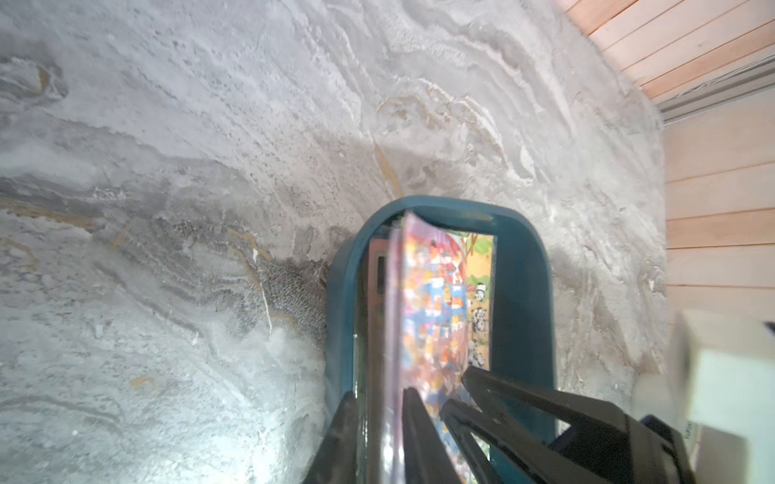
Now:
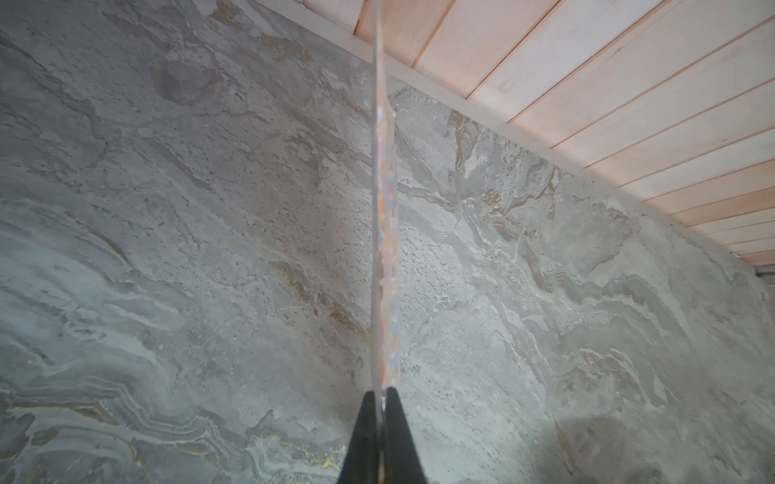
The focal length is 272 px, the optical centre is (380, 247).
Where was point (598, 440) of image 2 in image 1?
[439, 185]
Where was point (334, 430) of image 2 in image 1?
out of view
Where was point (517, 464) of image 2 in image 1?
[309, 171]
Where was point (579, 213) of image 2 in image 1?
out of view
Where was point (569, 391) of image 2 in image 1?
[400, 118]
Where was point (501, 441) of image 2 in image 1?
[281, 135]
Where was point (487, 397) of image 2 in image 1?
[257, 74]
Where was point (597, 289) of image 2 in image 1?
[452, 24]
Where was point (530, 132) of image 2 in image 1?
out of view
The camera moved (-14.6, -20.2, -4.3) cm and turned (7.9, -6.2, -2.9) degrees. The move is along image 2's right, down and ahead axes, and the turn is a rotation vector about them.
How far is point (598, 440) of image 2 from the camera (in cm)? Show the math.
Same point in image 1: (439, 185)
Lens distortion: small, but non-square pixels can throw off triangulation
Depth by eye ≈ 27.9 cm
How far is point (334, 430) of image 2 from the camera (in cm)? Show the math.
Same point in image 1: out of view, so can't triangulate
Depth by eye ≈ 18.4 cm
